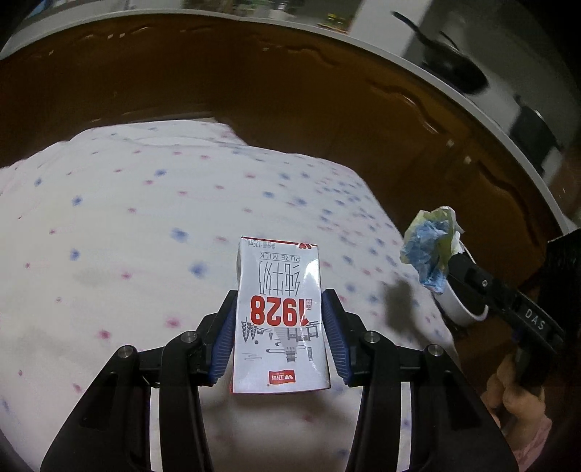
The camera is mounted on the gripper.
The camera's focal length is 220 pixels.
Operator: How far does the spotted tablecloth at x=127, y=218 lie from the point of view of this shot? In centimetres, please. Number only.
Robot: 18.7
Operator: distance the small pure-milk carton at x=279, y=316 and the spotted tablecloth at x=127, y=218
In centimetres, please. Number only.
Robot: 18.3
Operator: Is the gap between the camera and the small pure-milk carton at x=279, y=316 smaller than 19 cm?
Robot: Yes
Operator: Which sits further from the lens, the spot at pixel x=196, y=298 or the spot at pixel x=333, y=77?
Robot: spot at pixel x=333, y=77
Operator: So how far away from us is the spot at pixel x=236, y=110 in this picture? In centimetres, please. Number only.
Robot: 116.3
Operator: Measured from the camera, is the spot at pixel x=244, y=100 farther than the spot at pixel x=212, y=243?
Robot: Yes
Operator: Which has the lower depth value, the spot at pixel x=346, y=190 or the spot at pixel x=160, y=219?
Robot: spot at pixel x=160, y=219
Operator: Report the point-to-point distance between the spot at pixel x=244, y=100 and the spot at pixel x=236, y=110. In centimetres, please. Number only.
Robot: 10.8
